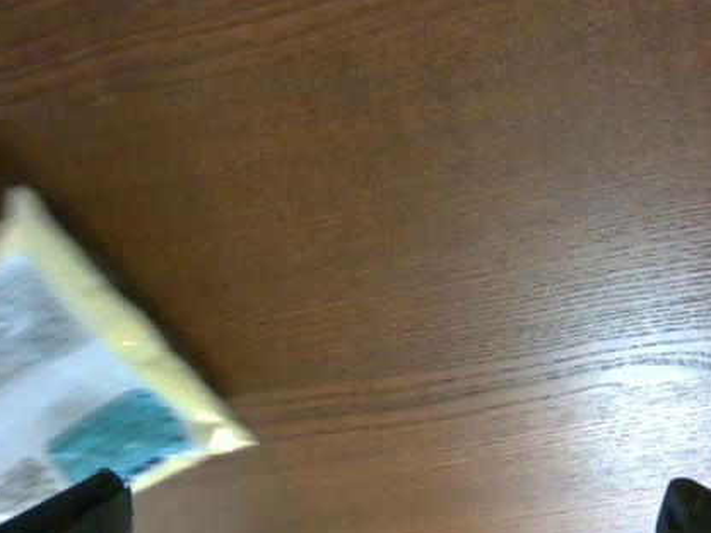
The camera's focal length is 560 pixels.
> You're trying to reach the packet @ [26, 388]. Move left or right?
Going by the photo, left.
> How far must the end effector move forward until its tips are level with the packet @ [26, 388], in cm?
11.7 centimetres forward.
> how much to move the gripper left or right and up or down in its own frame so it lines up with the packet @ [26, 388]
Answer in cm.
Move the gripper 15.0 centimetres left and 5.5 centimetres down.
